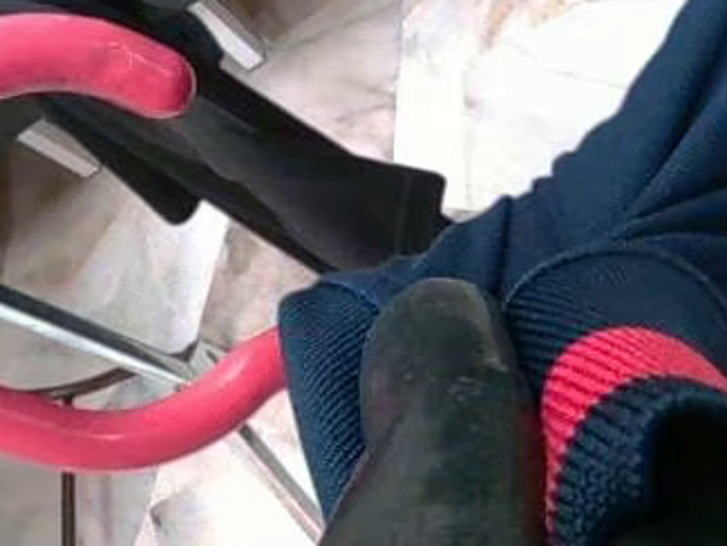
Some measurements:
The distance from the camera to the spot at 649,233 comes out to 4.4 inches.
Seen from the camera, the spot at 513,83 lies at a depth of 45.9 inches.
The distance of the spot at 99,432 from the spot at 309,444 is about 1.0 inches.
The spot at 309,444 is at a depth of 4.5 inches.
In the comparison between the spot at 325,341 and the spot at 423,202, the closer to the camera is the spot at 325,341.
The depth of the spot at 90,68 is 4.2 inches.
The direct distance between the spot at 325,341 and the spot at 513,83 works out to 43.2 inches.
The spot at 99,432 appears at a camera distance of 4.4 inches.
